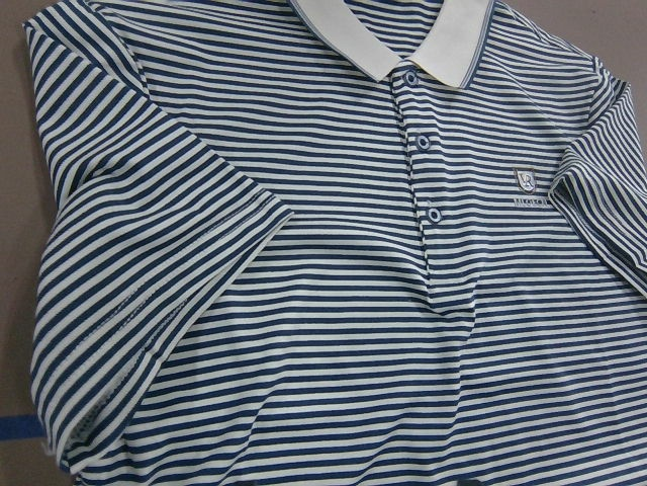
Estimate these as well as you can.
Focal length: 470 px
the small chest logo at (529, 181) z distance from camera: 35.7 cm
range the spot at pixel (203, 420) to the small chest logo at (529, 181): 28.3 cm
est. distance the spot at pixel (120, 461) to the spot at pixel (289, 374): 8.8 cm
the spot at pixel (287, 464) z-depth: 24.0 cm
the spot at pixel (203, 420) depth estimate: 23.0 cm
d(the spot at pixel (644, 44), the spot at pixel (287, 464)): 51.5 cm
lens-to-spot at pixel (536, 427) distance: 30.2 cm
